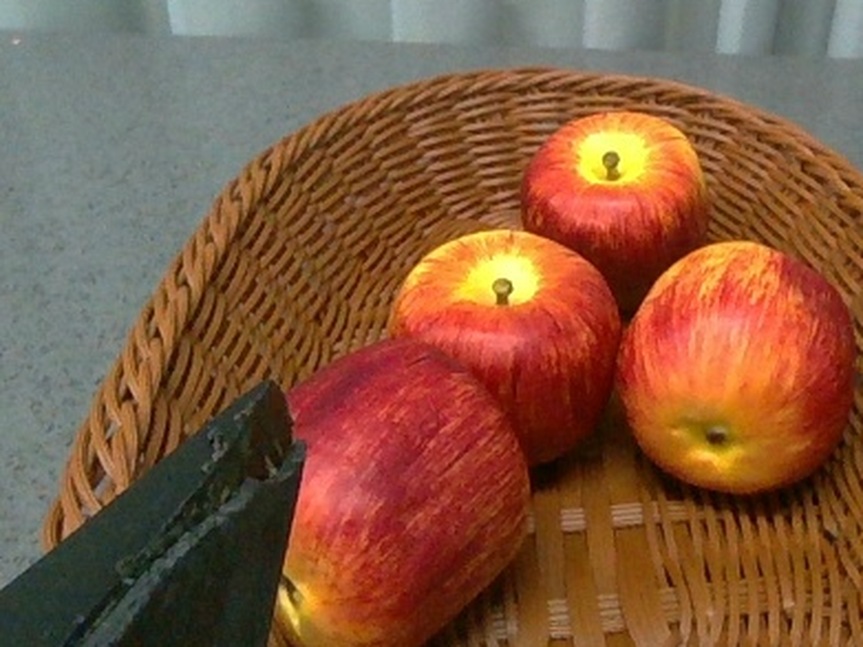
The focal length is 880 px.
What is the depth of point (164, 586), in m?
0.07
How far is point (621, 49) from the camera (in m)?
0.65
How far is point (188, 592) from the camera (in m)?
0.08
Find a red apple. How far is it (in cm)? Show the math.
Location: (508, 301)
Opposite edges: (438, 248), (604, 404)
Size in the image = sqrt((604 - 438)^2 + (404 - 248)^2) = 228 px
Actual size: about 6.7 cm
Distance from the camera = focal length * actual size / size in the image = 880 * 6.7 / 228 = 25.9 cm
